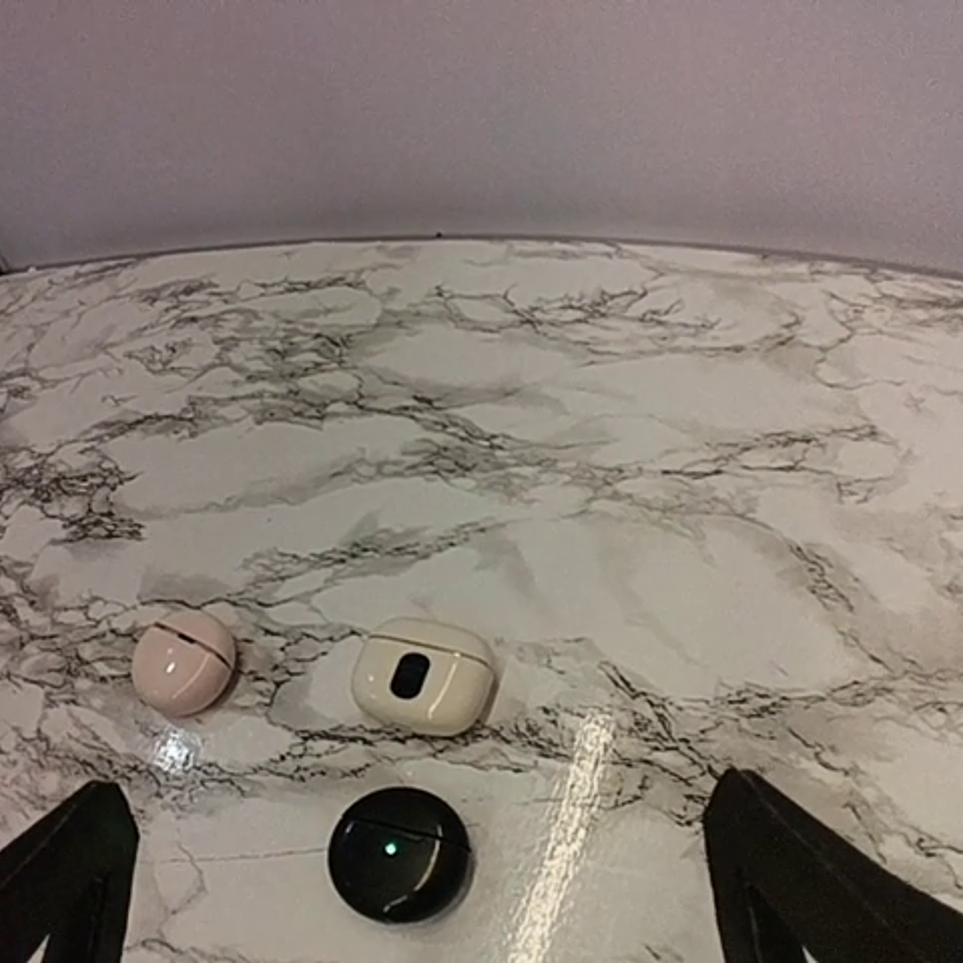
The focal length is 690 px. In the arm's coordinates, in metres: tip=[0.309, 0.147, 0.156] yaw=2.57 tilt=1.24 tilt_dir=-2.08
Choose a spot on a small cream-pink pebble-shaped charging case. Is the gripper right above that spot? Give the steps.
Small cream-pink pebble-shaped charging case: pixel (185, 653)
Where the gripper would land: (510, 932)
Gap right in the image ≈ -0.128 m
Gap up in the image ≈ 0.115 m
Image right, in the arm's axes = (cos(yaw), sin(yaw)) = (cos(2.57), sin(2.57)) = (-0.841, 0.541)
Image up, in the arm's axes = (-sin(yaw), cos(yaw)) = (-0.541, -0.841)
Move = gap right × image right + gap up × image up = -0.128 × (-0.841, 0.541) + 0.115 × (-0.541, -0.841) = (0.045, -0.166) m
New position = tip + move = (0.309, 0.147) + (0.045, -0.166) = (0.354, -0.019) m
Distance to move = √(0.045² + (-0.166)²) = 0.172 m
Lined up (within 0.02 m)? 0.172 ≥ 0.02, so no
